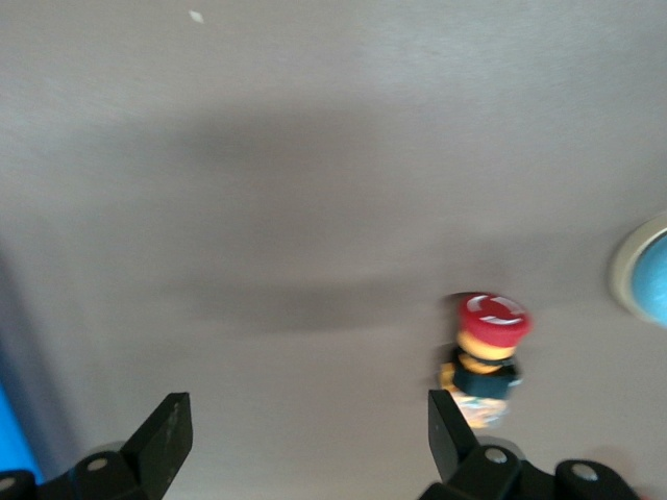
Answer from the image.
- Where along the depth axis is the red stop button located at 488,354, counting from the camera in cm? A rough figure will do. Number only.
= 22
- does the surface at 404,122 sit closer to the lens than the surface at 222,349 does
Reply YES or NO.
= YES
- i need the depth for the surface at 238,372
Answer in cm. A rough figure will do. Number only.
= 27
